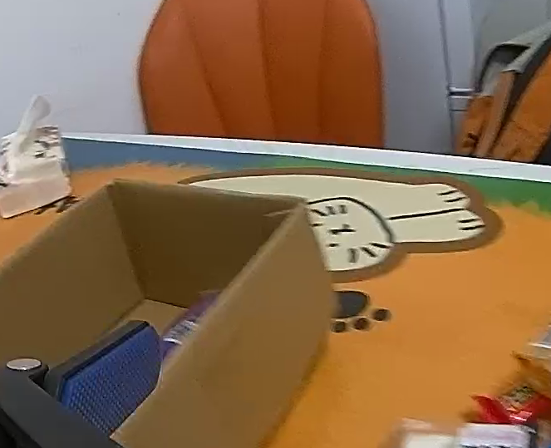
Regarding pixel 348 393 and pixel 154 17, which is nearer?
pixel 348 393

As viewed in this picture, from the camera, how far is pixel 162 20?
1164 mm

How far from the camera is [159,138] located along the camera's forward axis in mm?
783

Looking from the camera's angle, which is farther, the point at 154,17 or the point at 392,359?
the point at 154,17

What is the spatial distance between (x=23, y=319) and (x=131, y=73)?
0.885 metres

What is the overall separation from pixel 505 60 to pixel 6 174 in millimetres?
710

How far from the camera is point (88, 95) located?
1083 millimetres

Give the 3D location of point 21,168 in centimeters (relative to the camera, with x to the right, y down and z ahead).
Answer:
(-28.0, -5.6, 63.9)

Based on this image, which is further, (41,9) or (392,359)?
(41,9)

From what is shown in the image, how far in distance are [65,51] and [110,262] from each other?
741 mm

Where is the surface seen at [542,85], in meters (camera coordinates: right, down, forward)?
(0.351, -0.182, 0.755)

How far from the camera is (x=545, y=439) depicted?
261 millimetres

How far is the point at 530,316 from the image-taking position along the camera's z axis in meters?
0.361

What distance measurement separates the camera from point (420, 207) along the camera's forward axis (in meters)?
0.504

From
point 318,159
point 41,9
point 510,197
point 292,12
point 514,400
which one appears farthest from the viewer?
point 292,12

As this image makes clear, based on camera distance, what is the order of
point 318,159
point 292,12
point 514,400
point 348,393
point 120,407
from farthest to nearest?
point 292,12, point 318,159, point 348,393, point 514,400, point 120,407

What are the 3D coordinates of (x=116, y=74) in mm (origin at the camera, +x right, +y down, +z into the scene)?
(-305, -277, 1130)

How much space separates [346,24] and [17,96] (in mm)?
593

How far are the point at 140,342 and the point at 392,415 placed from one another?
226mm

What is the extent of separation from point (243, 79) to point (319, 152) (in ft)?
1.949

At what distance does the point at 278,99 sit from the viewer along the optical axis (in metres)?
1.197

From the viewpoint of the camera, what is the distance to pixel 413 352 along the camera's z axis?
360 mm

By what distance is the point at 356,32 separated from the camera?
1067 millimetres
